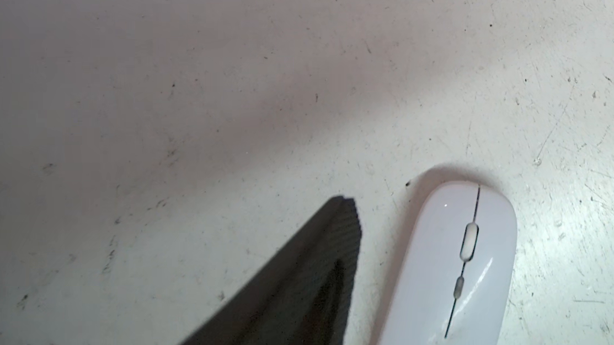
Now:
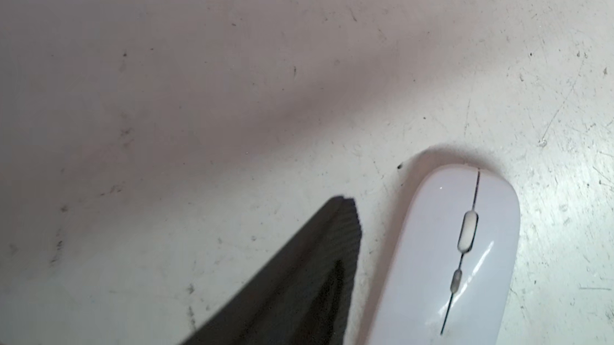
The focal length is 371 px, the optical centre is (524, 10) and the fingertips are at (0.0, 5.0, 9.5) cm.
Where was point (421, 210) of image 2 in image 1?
[426, 222]
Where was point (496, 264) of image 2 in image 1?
[496, 274]
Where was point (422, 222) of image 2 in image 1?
[427, 233]
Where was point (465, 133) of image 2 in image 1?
[467, 153]
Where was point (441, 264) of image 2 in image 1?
[444, 271]
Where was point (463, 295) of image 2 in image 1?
[465, 302]
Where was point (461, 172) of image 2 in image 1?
[463, 187]
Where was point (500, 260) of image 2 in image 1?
[499, 269]
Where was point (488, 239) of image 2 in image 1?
[488, 252]
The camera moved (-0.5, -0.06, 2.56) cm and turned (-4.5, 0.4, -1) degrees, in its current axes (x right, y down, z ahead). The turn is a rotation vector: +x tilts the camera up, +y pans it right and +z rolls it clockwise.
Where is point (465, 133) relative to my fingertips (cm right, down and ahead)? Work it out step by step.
In image 1: (467, 153)
Lens distortion: small, but non-square pixels can throw off triangulation
Depth by eye ≈ 19.5 cm
Right of the camera ≈ -3.1 cm
Down from the camera ≈ 6.1 cm
From the fingertips = (right, down, depth) − fingertips = (-3.1, 6.1, 19.5) − (0.0, 5.0, 9.5) = (-3.1, 1.1, 10.0) cm
Between the fingers? no
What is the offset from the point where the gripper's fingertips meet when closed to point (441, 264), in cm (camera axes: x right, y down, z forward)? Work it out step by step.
In image 1: (444, 271)
Lens distortion: small
Without the rotation = (444, 271) rotated by (4.5, -0.4, 1) degrees = (441, 229)
Disparity in y = 229 − 264 = -35 px
Pixels from centre = 229 − 10 = 219 px
Depth = (focal length × move down − pixels from centre × move ahead) / disparity = (371 × (-0.06) − 219 × 2.56) / (-35) = (-22.26 − 560.64) / (-35) = -582.9 / (-35) = 16.7 cm
Right of the camera ≈ -3.8 cm
Down from the camera ≈ 10.7 cm
From the fingertips = (right, down, depth) − fingertips = (-3.8, 10.7, 16.7) − (0.0, 5.0, 9.5) = (-3.8, 5.7, 7.2) cm
Between the fingers? no
